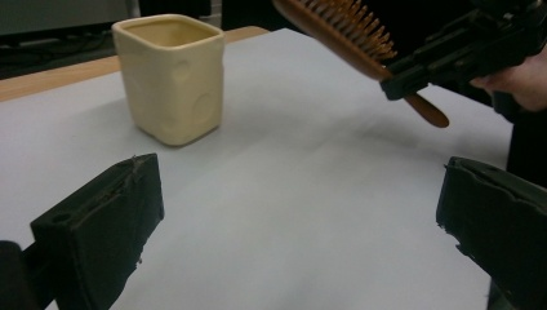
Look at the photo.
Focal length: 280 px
**Has the cup seen at (172, 78) got more than 20 in of space between it and the camera?**
No

**Looking at this photo, is the hairbrush seen at (348, 29) farther from the camera than the surface at (98, 138)?**
No

**Find the depth of the surface at (158, 103).**
About 10.5 in from the camera.

**Report the depth value at the surface at (413, 149).**
Roughly 14.5 in.

**Is the surface at (218, 43) more than 20 in from where the picture was taken?**
No

**Estimate how far from the lens the surface at (367, 67) is.**
It's 10.7 in away.

